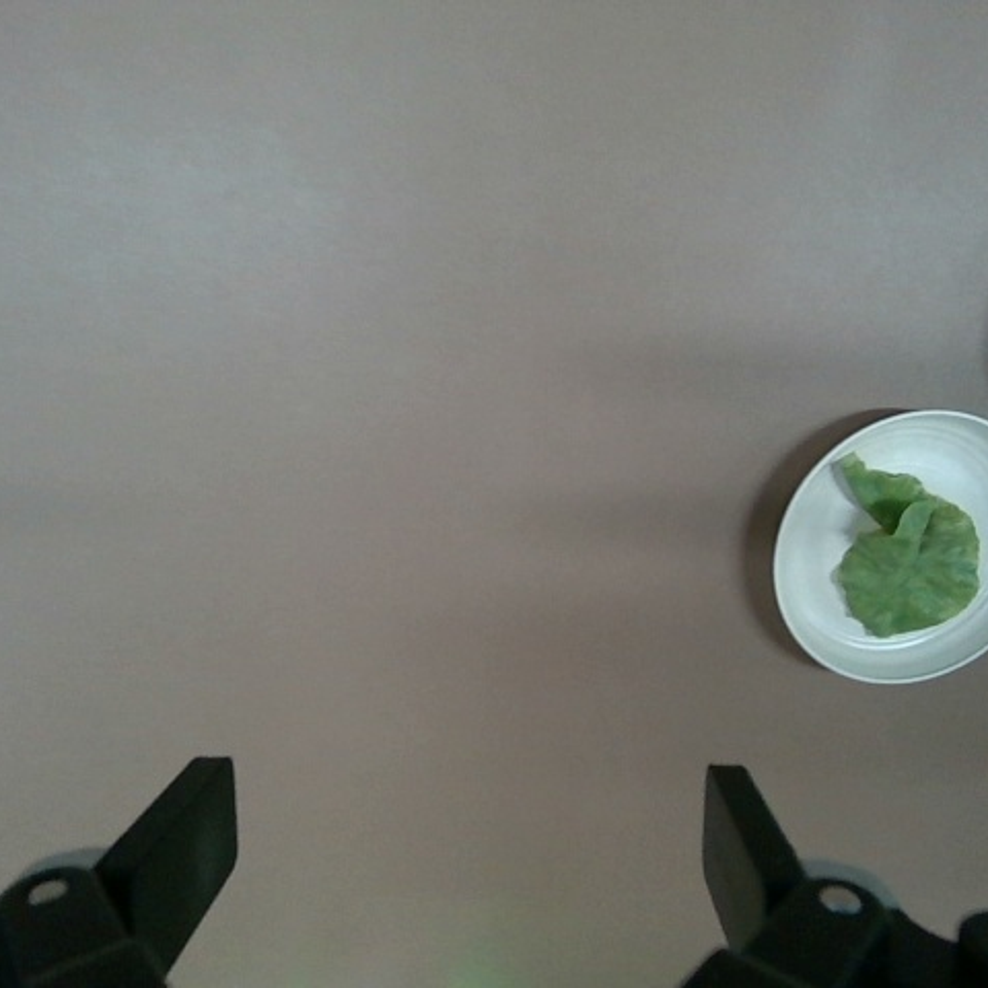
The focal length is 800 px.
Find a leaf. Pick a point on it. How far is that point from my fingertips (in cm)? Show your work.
Where the fingertips would meet: pixel (471, 804), depth ≈ 16.4 cm
Leaf: pixel (906, 575), depth ≈ 56.0 cm
Ahead = object depth - fingertip depth = 56.0 - 16.4 = 39.6 cm
Right of the fingertips ≈ 28.2 cm
Down from the fingertips ≈ -1.1 cm
Straight-line distance = √(ahead² + right² + down²) = √(39.6² + 28.2² + (-1.1)²) = 48.6 cm
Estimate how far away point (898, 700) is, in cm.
60.9
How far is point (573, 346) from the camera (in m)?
0.520
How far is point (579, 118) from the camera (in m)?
0.484
